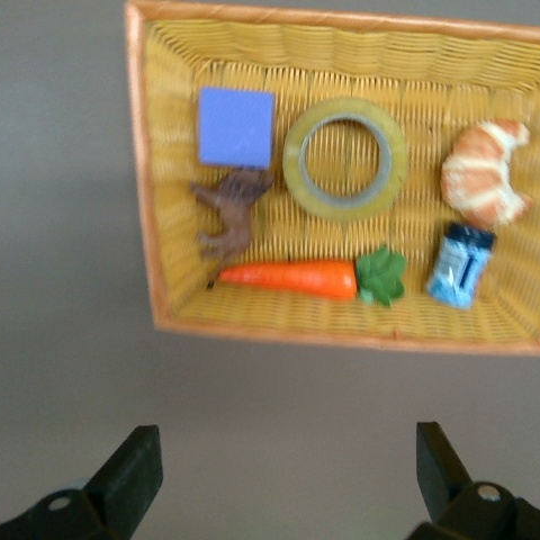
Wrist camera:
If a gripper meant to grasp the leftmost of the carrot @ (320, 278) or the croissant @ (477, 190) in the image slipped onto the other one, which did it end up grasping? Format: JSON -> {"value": "the croissant"}
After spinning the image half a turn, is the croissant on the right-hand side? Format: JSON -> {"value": "no"}
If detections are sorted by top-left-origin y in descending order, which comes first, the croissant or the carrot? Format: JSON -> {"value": "the carrot"}
